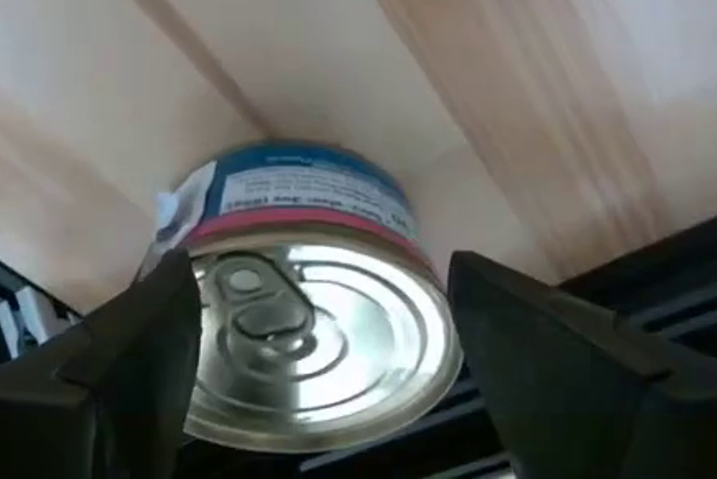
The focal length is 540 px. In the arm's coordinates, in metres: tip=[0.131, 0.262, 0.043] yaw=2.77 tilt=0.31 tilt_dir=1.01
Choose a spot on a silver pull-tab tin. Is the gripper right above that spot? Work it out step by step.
Silver pull-tab tin: pixel (316, 331)
Going straight down, the gripper lands at: (333, 270)
Offset right in the picture ≈ -0.003 m
Offset up in the picture ≈ -0.019 m
Picture right, in the arm's axes = (cos(yaw), sin(yaw)) = (cos(2.77), sin(2.77)) = (-0.932, 0.363)
Picture up, in the arm's axes = (-sin(yaw), cos(yaw)) = (-0.363, -0.932)
Move = offset right * picture right + offset up * picture up = -0.003 * (-0.932, 0.363) + (-0.019) * (-0.363, -0.932) = (0.010, 0.017) m
Target = tip + move = (0.131, 0.262) + (0.010, 0.017) = (0.141, 0.279) m
Distance to move = sqrt(0.010^2 + 0.017^2) = 0.01972 m
Lined up (within 0.02 m)? 0.01972 < 0.02, so yes
